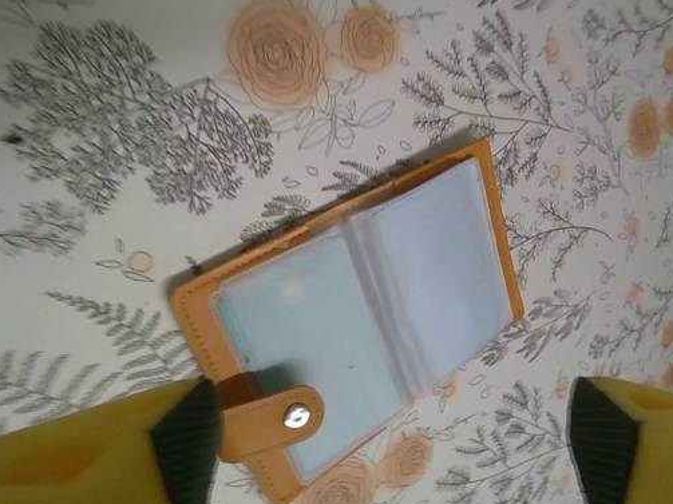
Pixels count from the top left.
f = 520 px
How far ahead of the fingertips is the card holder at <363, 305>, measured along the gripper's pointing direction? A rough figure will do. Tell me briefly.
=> About 11 centimeters.
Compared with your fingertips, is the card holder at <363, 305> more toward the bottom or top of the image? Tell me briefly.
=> The card holder at <363, 305> is closer to the top edge than the fingertips.
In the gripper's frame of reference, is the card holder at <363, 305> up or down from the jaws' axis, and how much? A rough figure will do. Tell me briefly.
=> It's 6 centimeters down in the gripper's frame.
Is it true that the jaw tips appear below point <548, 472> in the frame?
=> No.
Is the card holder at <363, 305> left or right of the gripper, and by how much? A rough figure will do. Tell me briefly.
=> Around 1 centimeter left.
